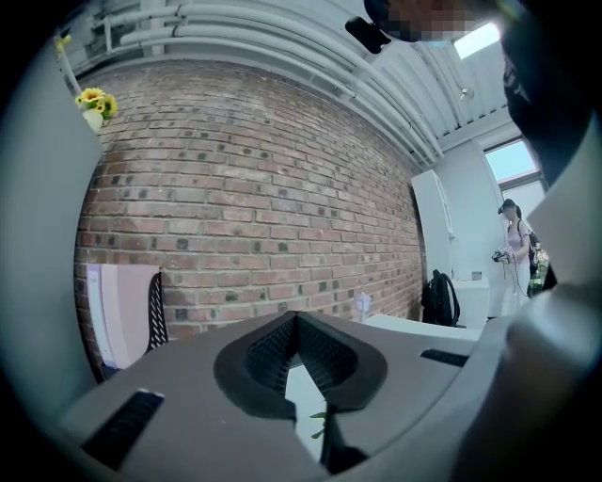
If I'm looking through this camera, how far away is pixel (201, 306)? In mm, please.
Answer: About 397 millimetres
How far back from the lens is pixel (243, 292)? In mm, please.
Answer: About 468 millimetres
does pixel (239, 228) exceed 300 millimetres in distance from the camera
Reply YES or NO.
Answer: YES
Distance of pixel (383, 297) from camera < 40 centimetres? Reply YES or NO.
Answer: NO
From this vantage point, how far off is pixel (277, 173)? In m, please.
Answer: About 0.599 metres
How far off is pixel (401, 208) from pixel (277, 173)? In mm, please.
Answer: About 1163 millimetres
